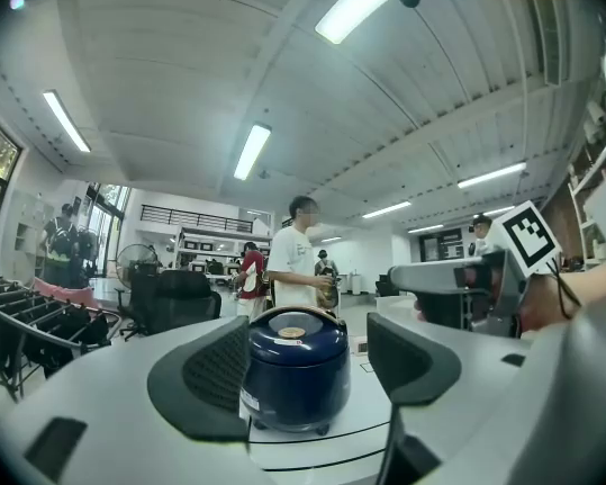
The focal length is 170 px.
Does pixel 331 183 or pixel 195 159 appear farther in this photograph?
pixel 331 183

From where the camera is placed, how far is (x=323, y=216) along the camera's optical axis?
4900mm

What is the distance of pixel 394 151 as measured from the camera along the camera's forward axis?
2008 millimetres

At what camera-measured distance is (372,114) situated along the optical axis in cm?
155.7

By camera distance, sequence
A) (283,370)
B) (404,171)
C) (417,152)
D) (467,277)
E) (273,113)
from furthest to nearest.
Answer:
(404,171) → (417,152) → (273,113) → (283,370) → (467,277)

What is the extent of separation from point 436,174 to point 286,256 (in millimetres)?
3271

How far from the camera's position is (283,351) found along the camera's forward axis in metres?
0.295

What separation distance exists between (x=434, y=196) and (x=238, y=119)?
13.974 feet

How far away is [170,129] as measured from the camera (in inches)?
65.48

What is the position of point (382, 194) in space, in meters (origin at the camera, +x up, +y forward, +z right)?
(1.104, 3.543, 1.820)

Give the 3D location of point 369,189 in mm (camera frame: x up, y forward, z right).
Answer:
(1137, 3379, 1420)

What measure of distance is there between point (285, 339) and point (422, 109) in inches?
94.94

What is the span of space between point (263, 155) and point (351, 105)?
147.1cm

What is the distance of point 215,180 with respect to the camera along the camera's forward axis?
10.049 feet

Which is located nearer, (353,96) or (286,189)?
(353,96)

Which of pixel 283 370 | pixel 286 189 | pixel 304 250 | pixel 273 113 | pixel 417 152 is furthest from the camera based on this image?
pixel 286 189

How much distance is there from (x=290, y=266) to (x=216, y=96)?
6.188ft

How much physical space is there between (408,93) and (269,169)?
7.614 ft

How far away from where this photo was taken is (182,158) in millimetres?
2277

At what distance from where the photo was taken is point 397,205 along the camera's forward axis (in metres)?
3.206

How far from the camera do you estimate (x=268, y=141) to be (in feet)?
6.887

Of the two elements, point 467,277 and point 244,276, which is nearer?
point 467,277

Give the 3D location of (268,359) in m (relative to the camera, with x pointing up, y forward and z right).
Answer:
(-0.230, 0.295, -0.070)
